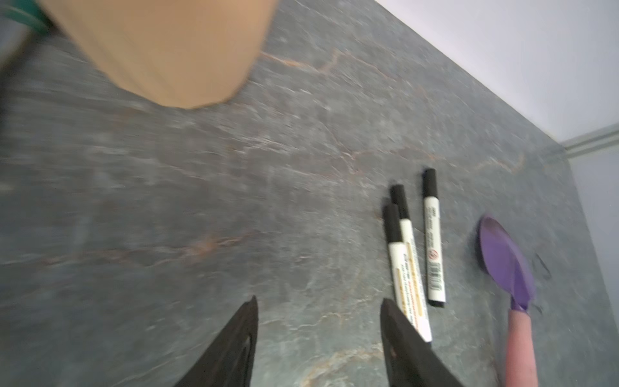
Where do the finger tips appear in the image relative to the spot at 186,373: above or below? above
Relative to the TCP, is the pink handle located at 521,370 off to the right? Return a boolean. true
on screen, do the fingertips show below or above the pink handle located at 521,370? above
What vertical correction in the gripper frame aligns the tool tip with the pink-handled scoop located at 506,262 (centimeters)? 9.3 down
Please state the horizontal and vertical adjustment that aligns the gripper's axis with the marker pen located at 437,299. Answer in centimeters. 11.8 right, 9.0 down
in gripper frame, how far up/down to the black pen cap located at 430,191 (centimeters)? 2.3 down
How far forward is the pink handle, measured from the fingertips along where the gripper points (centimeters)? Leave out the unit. 5.3
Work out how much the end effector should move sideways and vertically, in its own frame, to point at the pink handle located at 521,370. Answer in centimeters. 20.4 right, 15.5 down
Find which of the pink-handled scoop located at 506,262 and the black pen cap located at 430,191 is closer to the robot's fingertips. black pen cap
